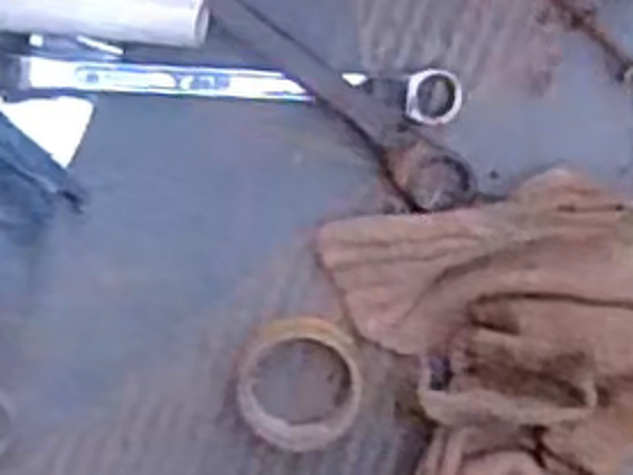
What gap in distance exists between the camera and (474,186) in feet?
1.71

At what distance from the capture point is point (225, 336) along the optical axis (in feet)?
1.72

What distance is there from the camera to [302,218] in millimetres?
520

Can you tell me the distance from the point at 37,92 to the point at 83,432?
137mm

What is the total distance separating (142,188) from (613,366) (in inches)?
7.70

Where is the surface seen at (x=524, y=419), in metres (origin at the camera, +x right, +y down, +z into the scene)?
(0.079, 0.069, 0.486)

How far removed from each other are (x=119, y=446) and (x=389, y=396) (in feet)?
0.36

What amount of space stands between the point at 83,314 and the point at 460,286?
0.15 m

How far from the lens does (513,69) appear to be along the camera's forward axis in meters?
0.52

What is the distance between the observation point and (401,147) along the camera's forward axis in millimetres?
500

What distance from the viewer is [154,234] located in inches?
20.43

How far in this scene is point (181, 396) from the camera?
1.733ft

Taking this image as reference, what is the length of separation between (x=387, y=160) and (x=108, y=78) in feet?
0.36

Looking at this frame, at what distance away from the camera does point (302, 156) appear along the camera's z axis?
0.52 metres

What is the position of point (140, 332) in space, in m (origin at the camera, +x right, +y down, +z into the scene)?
(-0.070, 0.038, 0.524)

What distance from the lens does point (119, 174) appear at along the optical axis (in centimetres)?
51.3

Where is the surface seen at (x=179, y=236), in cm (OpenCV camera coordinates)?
(-5.4, 0.0, 52.0)
